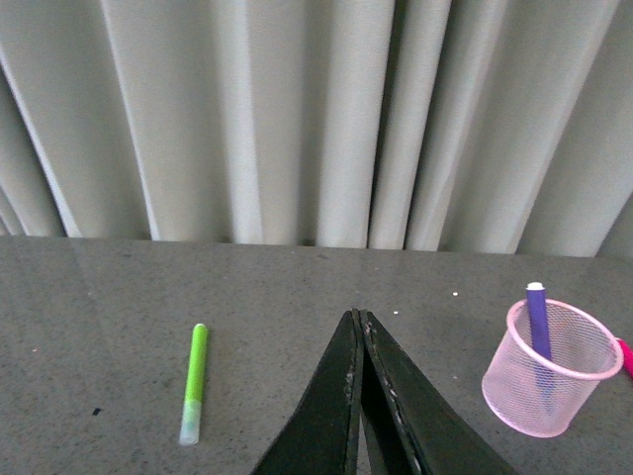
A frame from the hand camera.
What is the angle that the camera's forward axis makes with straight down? 59°
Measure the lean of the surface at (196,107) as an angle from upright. 5°
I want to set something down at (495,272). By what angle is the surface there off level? 0°
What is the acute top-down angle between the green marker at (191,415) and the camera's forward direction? 11°
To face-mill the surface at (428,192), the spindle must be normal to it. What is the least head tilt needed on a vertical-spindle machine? 86°
